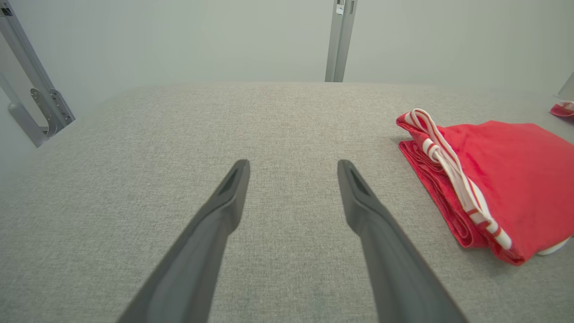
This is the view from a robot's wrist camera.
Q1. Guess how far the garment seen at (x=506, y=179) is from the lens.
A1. 20.2cm from the camera.

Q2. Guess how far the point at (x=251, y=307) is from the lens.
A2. 15.1cm from the camera.

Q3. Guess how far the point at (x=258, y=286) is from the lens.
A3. 15.9cm from the camera.

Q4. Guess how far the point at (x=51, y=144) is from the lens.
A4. 28.8cm from the camera.

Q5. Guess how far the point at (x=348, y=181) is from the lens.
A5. 8.9cm from the camera.

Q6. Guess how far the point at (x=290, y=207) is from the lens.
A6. 20.4cm from the camera.

